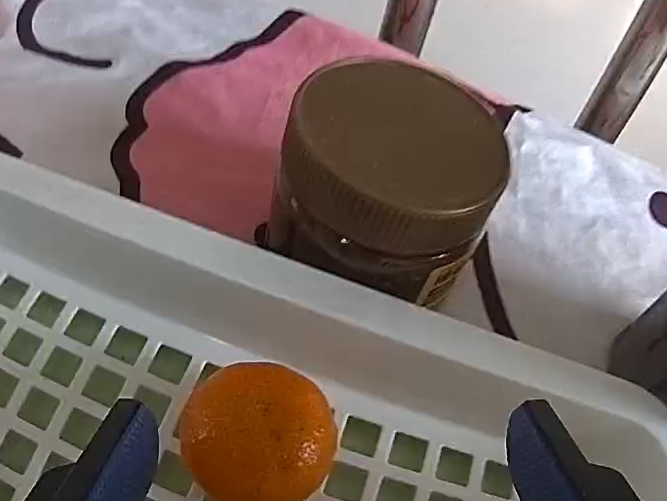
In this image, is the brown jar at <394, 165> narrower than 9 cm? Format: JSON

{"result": true}

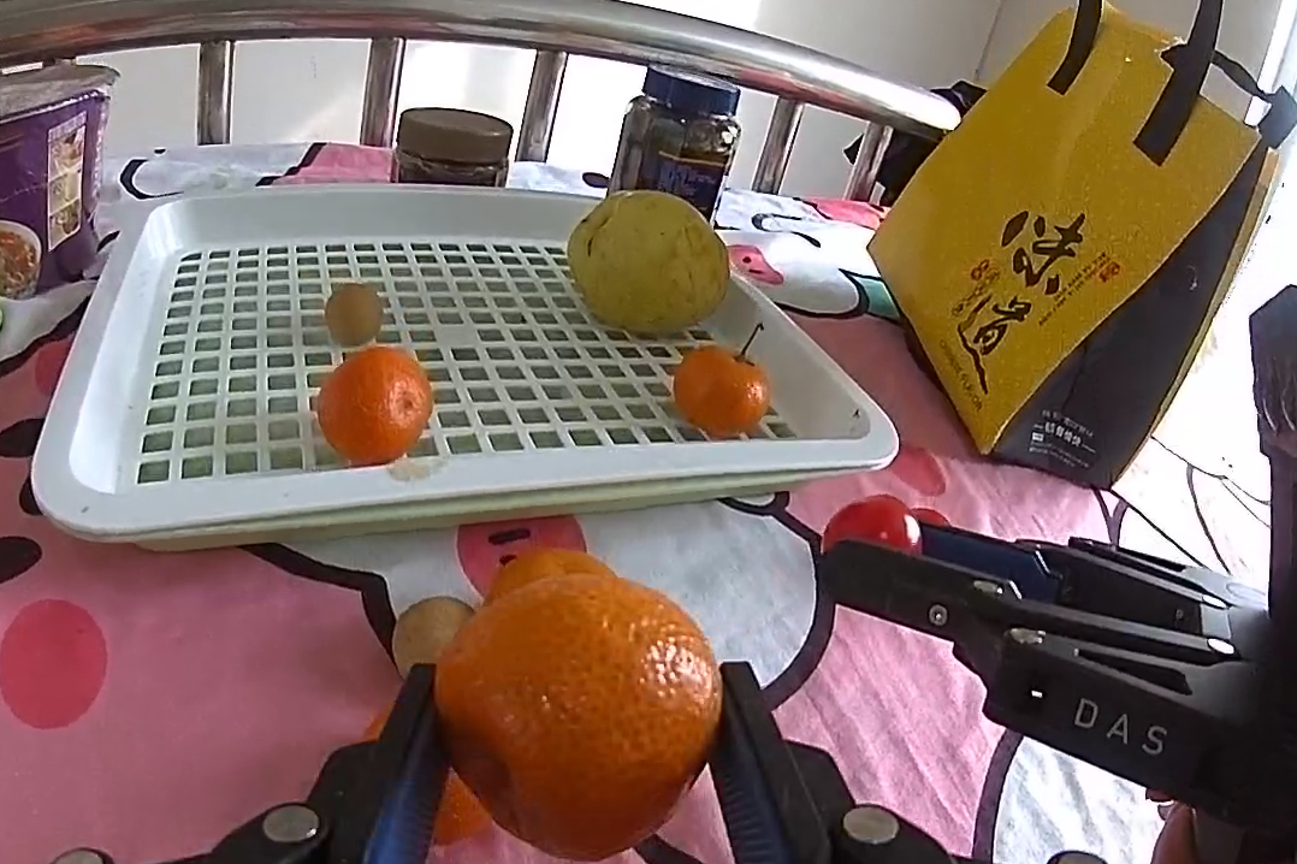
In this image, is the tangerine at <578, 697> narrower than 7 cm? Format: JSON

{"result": true}

